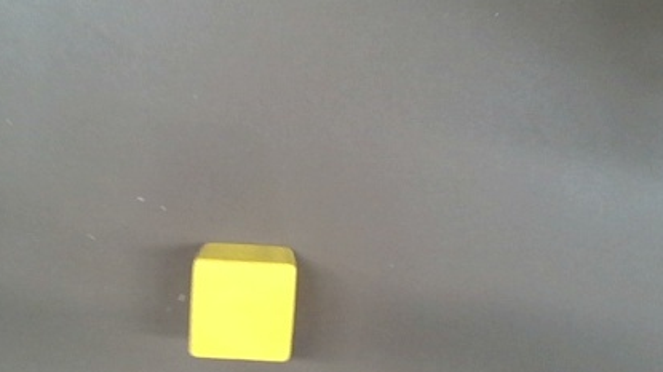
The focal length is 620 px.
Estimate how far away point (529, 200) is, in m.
0.34
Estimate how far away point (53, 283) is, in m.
0.35
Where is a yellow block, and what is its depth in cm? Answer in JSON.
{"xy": [243, 281], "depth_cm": 29.6}
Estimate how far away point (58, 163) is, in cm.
33.6
